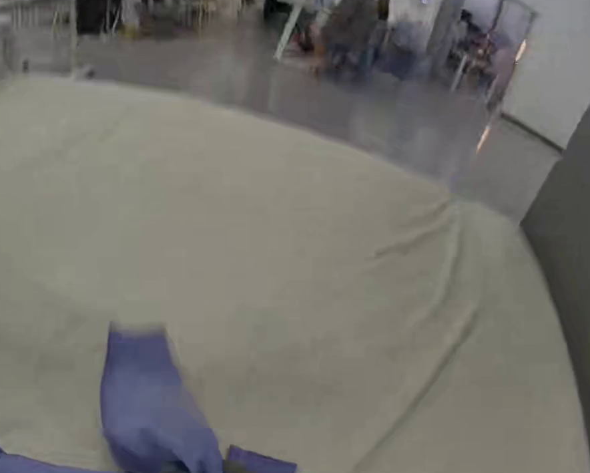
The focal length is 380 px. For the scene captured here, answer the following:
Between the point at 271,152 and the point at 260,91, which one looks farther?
the point at 260,91

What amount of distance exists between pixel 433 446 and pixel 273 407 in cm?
24.0

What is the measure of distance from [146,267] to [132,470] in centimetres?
32.0

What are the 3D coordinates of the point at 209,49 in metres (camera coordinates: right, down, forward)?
(-0.873, -2.199, 4.041)

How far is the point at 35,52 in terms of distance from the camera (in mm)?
3133

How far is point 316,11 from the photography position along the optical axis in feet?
11.846

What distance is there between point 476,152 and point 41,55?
454.3cm

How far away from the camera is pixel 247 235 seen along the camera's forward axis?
2.253 ft

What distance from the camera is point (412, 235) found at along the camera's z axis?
2.830 ft

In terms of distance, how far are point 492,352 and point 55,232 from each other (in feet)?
2.696

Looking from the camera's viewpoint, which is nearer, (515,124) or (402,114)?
(402,114)

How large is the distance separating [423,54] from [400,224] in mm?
6024

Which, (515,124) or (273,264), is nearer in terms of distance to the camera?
(273,264)

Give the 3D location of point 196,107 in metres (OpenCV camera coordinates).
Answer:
(-0.286, -0.406, 1.118)

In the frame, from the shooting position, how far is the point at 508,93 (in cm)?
603.0

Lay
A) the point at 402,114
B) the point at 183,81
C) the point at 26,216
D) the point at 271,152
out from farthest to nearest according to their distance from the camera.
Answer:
the point at 402,114 > the point at 183,81 > the point at 271,152 > the point at 26,216

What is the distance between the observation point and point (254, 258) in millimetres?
646

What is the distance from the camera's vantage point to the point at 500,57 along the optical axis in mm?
5780

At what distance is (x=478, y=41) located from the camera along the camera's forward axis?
18.870ft

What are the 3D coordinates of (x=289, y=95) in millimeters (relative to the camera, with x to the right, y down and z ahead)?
(-1, -1237, 3237)

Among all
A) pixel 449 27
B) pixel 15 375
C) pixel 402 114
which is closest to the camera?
pixel 15 375

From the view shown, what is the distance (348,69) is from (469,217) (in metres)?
3.980

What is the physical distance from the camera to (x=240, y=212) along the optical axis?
73.8cm
